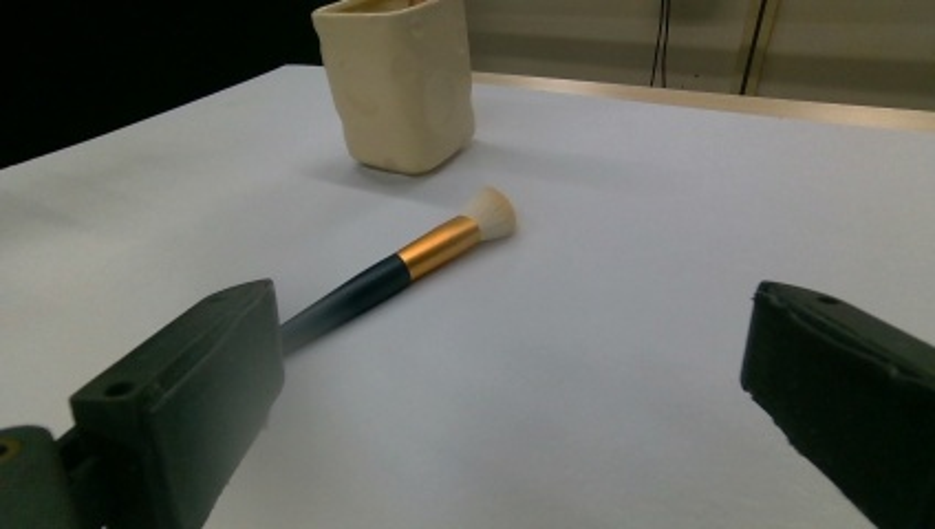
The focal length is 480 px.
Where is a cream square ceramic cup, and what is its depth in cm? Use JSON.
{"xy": [393, 40], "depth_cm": 28.2}
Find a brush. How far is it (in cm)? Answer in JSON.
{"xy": [486, 223], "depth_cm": 26.0}
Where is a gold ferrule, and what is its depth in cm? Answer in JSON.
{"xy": [453, 236], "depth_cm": 25.3}
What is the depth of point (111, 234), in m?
0.325
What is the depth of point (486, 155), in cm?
35.8
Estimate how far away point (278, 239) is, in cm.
29.6
